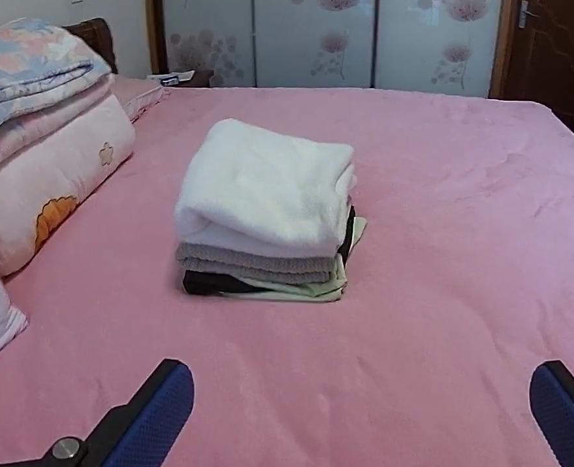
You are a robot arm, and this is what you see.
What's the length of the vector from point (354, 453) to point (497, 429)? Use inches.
7.5
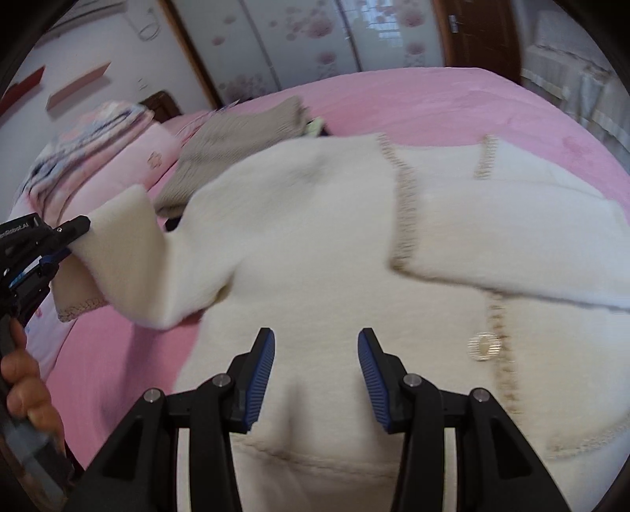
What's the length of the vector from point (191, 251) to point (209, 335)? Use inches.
5.3
